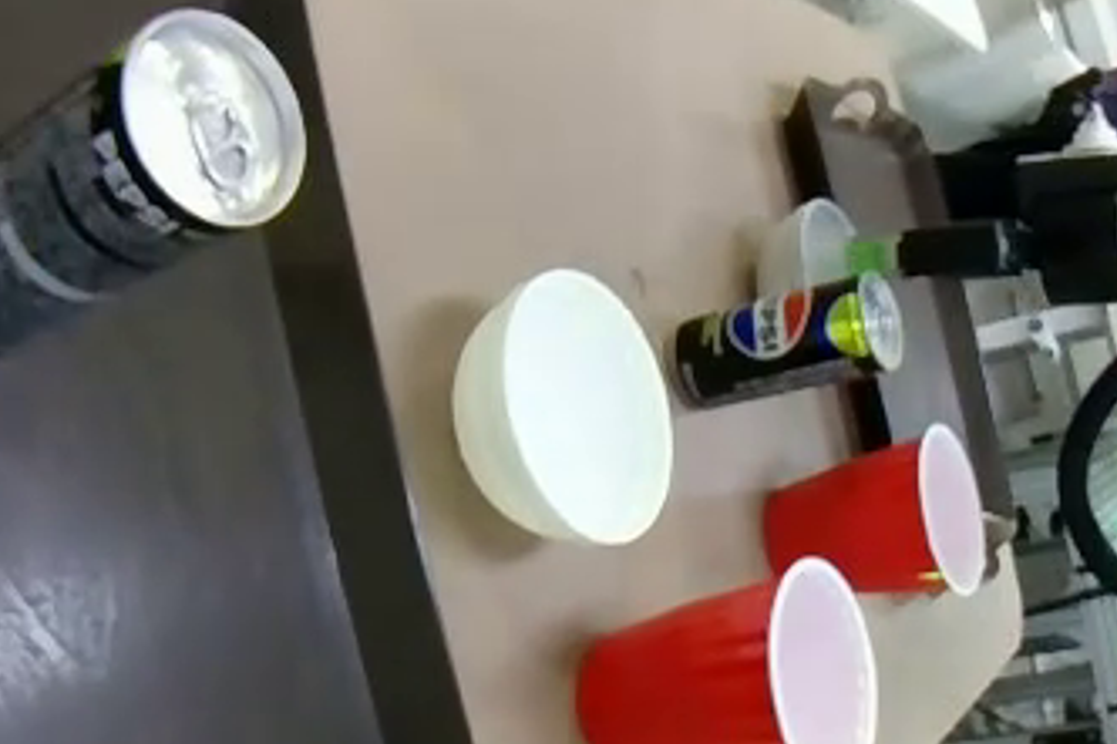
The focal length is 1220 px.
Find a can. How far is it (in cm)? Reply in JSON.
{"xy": [829, 331], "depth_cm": 59.1}
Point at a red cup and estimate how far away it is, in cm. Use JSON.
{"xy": [748, 685], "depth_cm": 45.6}
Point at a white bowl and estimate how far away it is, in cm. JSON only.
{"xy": [560, 398], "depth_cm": 47.3}
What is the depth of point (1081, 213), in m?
0.65
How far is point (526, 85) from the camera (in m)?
0.57
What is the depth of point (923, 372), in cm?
98.7
